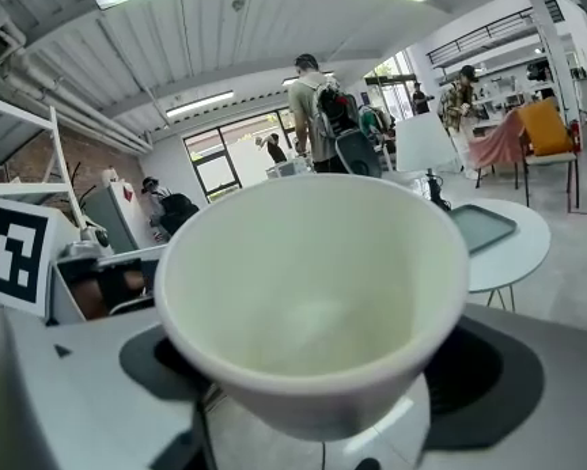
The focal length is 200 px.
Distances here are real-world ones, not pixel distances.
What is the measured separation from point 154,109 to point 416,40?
16.348 feet

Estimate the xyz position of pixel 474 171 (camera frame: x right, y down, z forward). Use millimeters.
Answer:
(2247, -701, 1908)

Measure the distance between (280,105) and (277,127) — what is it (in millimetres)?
515

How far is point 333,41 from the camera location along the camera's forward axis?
8.158 feet

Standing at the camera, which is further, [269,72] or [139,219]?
[269,72]

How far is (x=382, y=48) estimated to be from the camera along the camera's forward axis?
115.82 inches

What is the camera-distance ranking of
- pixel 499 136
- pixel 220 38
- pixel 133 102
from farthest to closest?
pixel 133 102
pixel 220 38
pixel 499 136

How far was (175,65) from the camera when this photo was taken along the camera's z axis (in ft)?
6.574

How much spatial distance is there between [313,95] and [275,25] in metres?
1.766

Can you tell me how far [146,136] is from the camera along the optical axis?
142.91 inches

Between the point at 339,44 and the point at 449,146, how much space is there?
3.761 meters

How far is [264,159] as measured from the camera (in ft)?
14.754

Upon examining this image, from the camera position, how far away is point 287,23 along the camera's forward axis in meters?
1.824

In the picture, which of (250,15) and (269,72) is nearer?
(250,15)

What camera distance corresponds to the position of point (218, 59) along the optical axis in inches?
86.97

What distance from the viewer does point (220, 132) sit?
13.620 feet

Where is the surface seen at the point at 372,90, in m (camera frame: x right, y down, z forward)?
(1.949, -3.538, 4.041)
